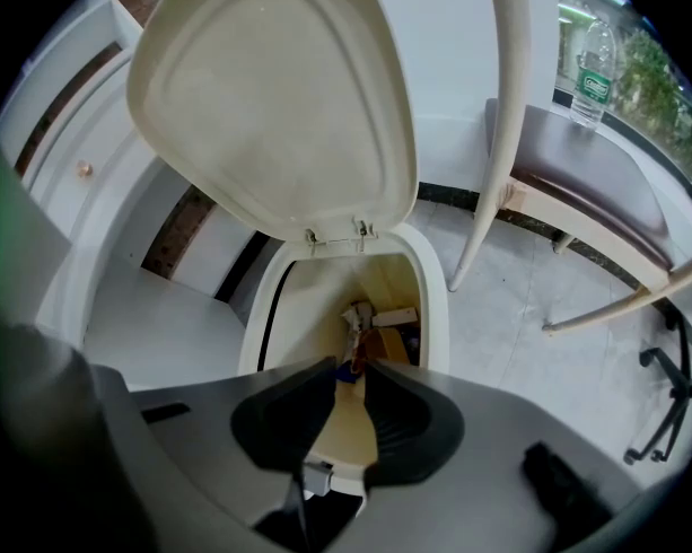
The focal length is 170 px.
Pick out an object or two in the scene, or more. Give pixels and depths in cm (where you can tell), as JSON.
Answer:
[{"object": "lid", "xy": [277, 104]}, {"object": "brown container", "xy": [387, 345]}, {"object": "open trash bin", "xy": [438, 298], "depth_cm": 14.0}]

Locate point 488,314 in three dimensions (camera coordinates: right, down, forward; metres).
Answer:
(0.391, 0.106, 0.380)

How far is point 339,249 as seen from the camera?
203 millimetres

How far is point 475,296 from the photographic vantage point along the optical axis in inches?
16.28

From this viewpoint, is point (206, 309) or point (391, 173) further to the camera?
point (206, 309)

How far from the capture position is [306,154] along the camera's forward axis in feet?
0.370

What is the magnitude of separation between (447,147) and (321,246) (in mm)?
540

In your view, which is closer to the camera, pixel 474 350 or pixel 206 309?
pixel 474 350

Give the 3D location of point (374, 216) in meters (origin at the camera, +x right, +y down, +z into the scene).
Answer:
(0.028, -0.061, 0.164)

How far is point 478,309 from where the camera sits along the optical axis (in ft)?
1.303

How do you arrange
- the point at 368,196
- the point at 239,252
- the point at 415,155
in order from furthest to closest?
the point at 239,252, the point at 368,196, the point at 415,155

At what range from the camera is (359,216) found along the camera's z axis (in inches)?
6.73

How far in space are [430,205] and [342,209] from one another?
60.2 centimetres

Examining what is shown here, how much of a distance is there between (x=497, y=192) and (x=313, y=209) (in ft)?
0.743

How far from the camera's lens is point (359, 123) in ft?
0.284

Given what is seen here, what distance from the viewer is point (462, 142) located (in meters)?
0.362

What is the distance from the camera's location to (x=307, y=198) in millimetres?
159

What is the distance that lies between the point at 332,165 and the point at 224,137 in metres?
0.090
